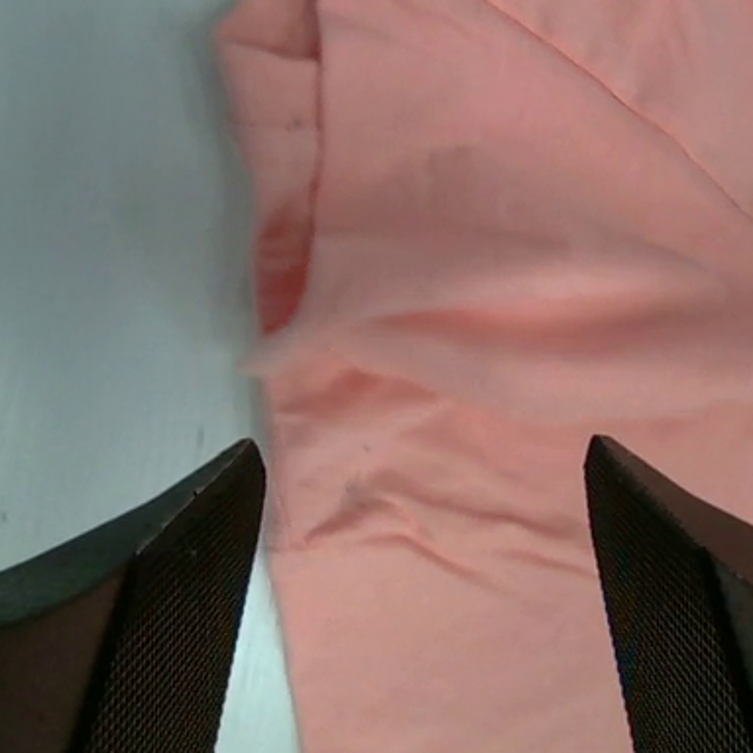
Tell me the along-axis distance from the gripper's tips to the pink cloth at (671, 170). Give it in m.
Around 0.116 m.
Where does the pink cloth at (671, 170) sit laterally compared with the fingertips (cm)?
Right by 7.9 cm.
